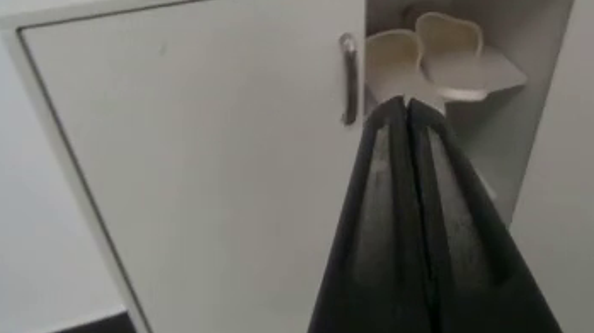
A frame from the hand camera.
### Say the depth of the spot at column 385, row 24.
Approximately 75.4 centimetres

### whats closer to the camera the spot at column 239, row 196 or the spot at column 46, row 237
The spot at column 239, row 196

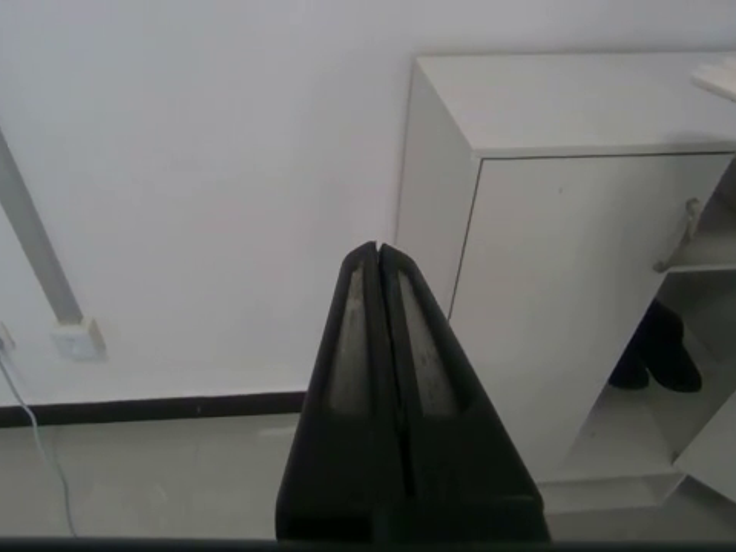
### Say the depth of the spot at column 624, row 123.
Approximately 47.6 centimetres

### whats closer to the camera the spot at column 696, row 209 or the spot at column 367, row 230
The spot at column 696, row 209

